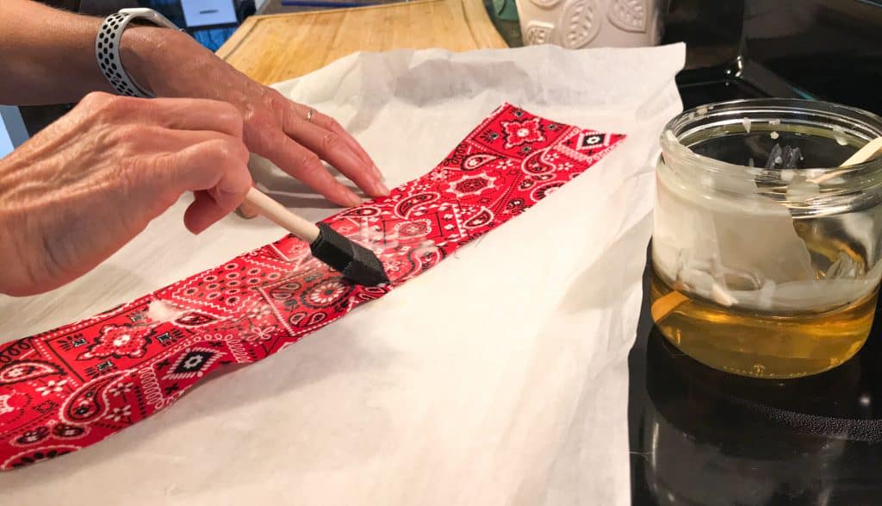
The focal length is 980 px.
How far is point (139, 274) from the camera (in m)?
0.595
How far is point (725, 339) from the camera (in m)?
0.438
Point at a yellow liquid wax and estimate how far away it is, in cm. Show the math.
Pixel: (760, 334)
Edges: (655, 324), (861, 344)
Apparent size = √((861 − 655)² + (344 − 324)²) = 207 px
True size ≈ 9.3 cm
Distance = focal length × true size ÷ apparent size = 980 × 9.3 ÷ 207 = 44.0 cm
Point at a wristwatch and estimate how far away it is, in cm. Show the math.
Pixel: (113, 45)
Edges: (114, 88), (133, 9)
Apparent size = √((133 − 114)² + (88 − 9)²) = 81 px
True size ≈ 5.6 cm
Distance = focal length × true size ÷ apparent size = 980 × 5.6 ÷ 81 = 67.8 cm
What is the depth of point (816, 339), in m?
0.428
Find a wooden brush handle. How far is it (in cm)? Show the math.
Pixel: (282, 215)
Edges: (248, 193), (317, 237)
Apparent size = √((317 − 248)² + (237 − 193)²) = 82 px
True size ≈ 4.6 cm
Distance = focal length × true size ÷ apparent size = 980 × 4.6 ÷ 82 = 55.0 cm
